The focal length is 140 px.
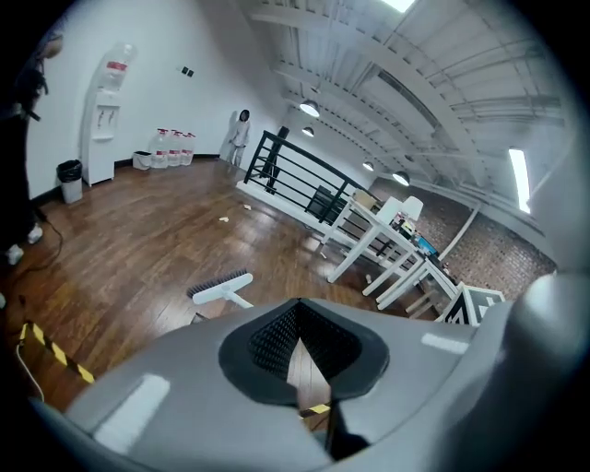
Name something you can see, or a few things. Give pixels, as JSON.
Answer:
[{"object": "black metal railing", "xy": [293, 182]}]

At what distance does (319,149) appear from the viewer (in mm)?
5900

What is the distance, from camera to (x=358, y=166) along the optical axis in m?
6.10

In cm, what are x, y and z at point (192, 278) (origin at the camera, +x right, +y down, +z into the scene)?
(-61.7, 27.8, 69.2)

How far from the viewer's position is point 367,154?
580.3cm

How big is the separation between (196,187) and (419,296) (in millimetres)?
4575

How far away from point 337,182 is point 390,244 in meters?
4.54

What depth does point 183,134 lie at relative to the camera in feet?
5.16

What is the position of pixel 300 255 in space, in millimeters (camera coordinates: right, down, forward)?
(42, 252, 1471)

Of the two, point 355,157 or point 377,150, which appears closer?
point 377,150

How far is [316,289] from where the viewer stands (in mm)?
1168

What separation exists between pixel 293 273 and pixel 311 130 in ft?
19.73

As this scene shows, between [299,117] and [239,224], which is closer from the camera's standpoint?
[239,224]

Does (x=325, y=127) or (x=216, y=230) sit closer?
(x=216, y=230)

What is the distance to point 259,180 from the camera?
107.87 inches

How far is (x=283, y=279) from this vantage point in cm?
107.8

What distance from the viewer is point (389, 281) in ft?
7.02

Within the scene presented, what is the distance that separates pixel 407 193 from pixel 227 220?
5815 millimetres
